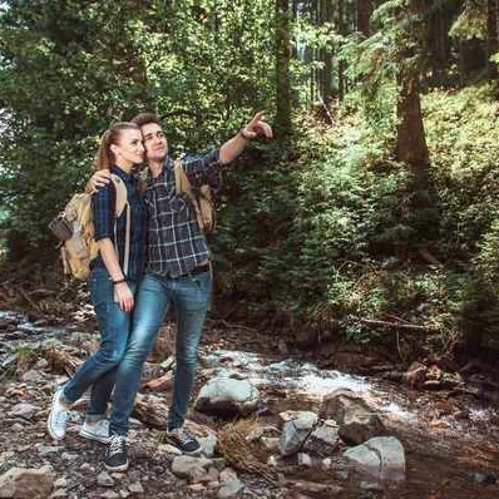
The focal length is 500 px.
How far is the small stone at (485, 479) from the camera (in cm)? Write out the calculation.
Endpoints: (471, 476), (496, 482)
Real size ≈ 22.2 cm
Size in the image = sqrt((496 - 471)^2 + (482 - 476)^2) = 26 px
Depth = focal length * real size / size in the image = 500 * 22.2 / 26 = 426.9 cm
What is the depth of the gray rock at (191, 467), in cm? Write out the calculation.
Endpoints: (170, 466), (209, 472)
Real size ≈ 27.9 cm
Size in the image = sqrt((209 - 170)^2 + (472 - 466)^2) = 39 px
Depth = focal length * real size / size in the image = 500 * 27.9 / 39 = 357.7 cm
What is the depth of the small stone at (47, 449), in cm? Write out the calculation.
Endpoints: (35, 449), (64, 449)
Real size ≈ 21.5 cm
Size in the image = 64 - 35 = 29 px
Depth = focal length * real size / size in the image = 500 * 21.5 / 29 = 370.7 cm
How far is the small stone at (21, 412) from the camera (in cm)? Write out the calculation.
Endpoints: (11, 408), (36, 412)
Real size ≈ 23.4 cm
Size in the image = sqrt((36 - 11)^2 + (412 - 408)^2) = 25 px
Depth = focal length * real size / size in the image = 500 * 23.4 / 25 = 468.0 cm
